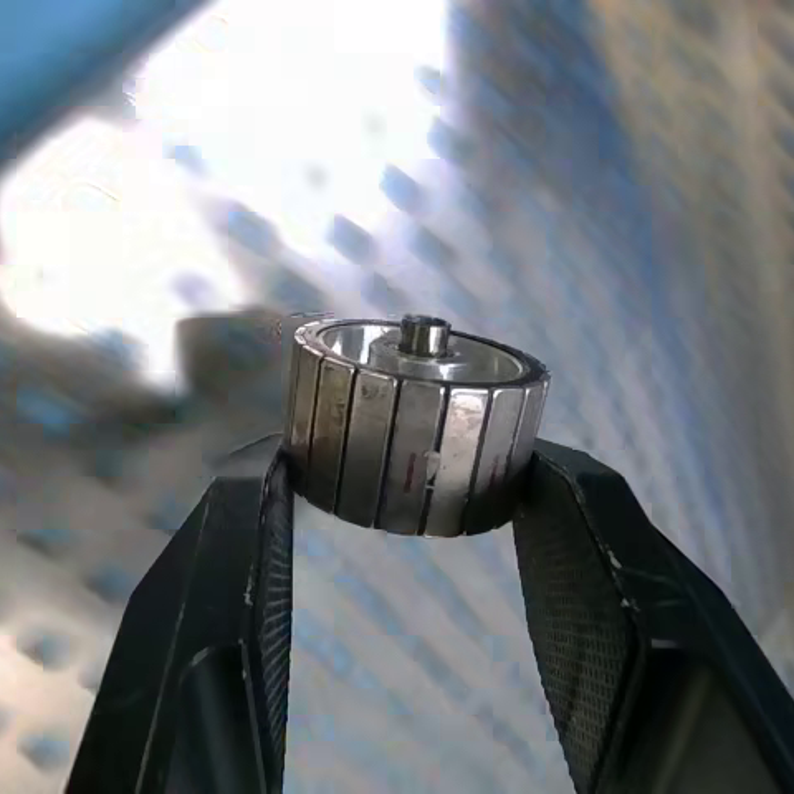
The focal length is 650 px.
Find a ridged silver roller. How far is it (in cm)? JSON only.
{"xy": [412, 417], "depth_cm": 7.8}
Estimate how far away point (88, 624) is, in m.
0.111
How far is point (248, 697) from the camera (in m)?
0.062
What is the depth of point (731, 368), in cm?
21.0
